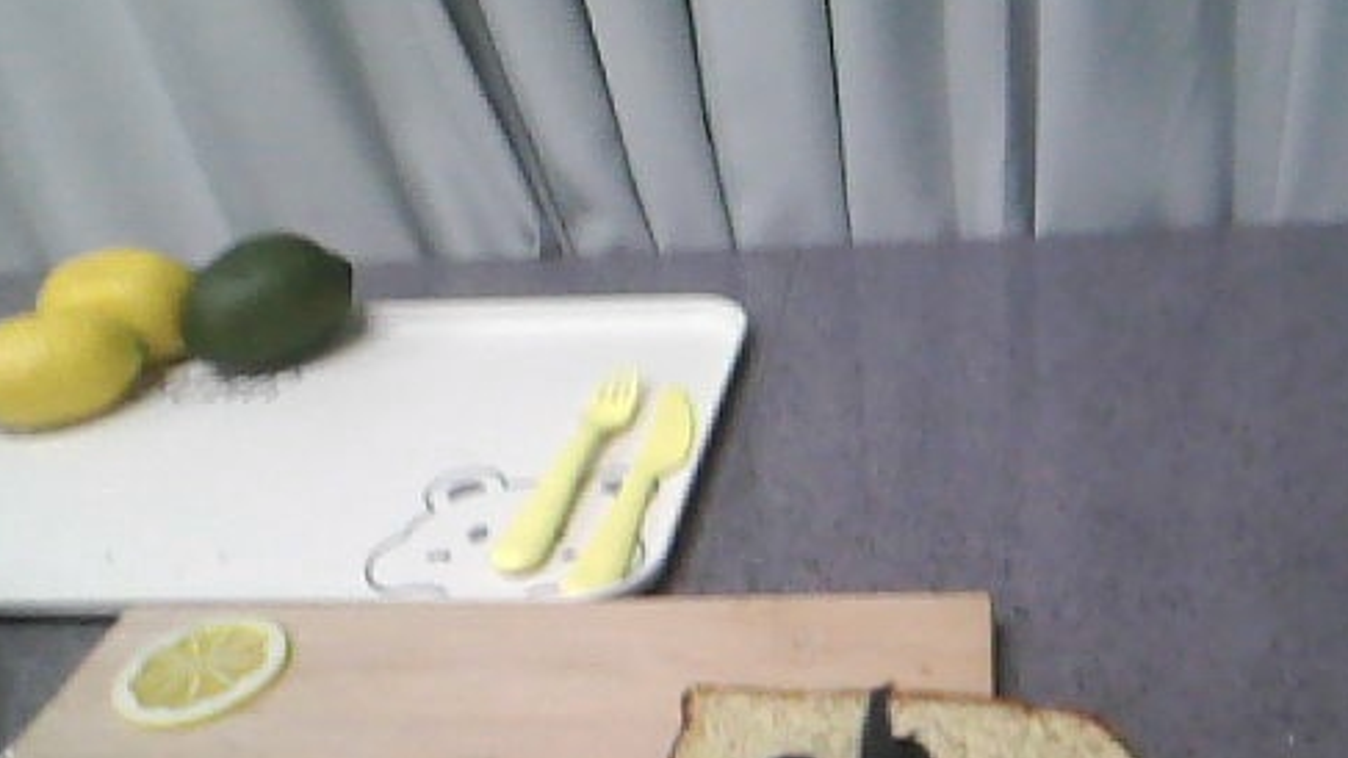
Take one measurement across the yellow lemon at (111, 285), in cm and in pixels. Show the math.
Real size: about 6.8 cm
Endpoints: (64, 263), (182, 318)
Size in the image = sqrt((182 - 64)^2 + (318 - 263)^2) = 130 px
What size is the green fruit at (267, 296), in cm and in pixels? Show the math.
Real size: about 6.9 cm
Endpoints: (267, 233), (267, 369)
Size in the image = 369 - 233 = 136 px
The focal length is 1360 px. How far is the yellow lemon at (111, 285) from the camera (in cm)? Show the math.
Distance = focal length * real size / size in the image = 1360 * 6.8 / 130 = 71.1 cm
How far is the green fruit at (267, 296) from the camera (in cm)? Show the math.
Distance = focal length * real size / size in the image = 1360 * 6.9 / 136 = 69.0 cm
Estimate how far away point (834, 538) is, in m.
0.552
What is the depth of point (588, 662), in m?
0.475
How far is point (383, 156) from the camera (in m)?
0.821
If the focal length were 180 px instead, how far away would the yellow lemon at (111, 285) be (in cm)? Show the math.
Distance = focal length * real size / size in the image = 180 * 6.8 / 130 = 9.4 cm
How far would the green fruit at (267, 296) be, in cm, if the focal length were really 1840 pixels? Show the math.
Distance = focal length * real size / size in the image = 1840 * 6.9 / 136 = 93.4 cm
